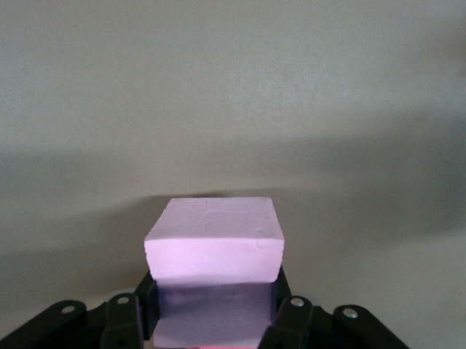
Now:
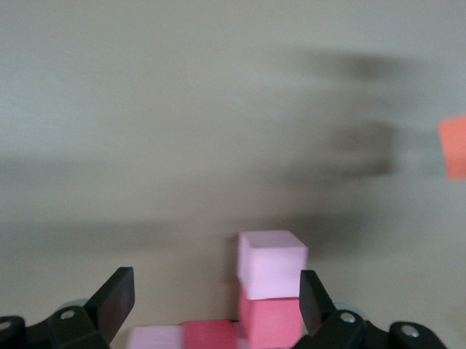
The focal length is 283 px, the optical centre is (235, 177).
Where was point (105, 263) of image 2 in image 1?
out of view
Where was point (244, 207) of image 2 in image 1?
[172, 183]
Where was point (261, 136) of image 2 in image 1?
[189, 60]
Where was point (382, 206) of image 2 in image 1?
[386, 169]
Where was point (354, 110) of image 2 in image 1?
[341, 18]
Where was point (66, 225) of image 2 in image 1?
out of view
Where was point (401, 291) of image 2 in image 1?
[413, 286]
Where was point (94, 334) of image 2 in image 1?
on the gripper
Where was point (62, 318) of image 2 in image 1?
on the gripper
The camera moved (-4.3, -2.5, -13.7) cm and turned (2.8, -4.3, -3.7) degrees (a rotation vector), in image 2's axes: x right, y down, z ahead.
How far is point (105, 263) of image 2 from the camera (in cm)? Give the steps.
In image 1: out of view, so can't triangulate
Depth ~ 33.0 cm
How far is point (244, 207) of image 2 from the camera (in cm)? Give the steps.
In image 1: (172, 183)
Lens distortion: small
Corrected for the turn = (172, 183) rotated by (-2.8, 4.3, 3.7) degrees = (193, 193)
Parallax in x = 193 - 244 = -51 px
Pixels from centre = 193 - 235 = -42 px
Depth = (focal length * move right - pixels from centre * move ahead) / parallax = (283 * (-4.3) - (-42) * (-13.7)) / (-51) = (-1216.9 - 575.4) / (-51) = -1792.3 / (-51) = 35.1 cm
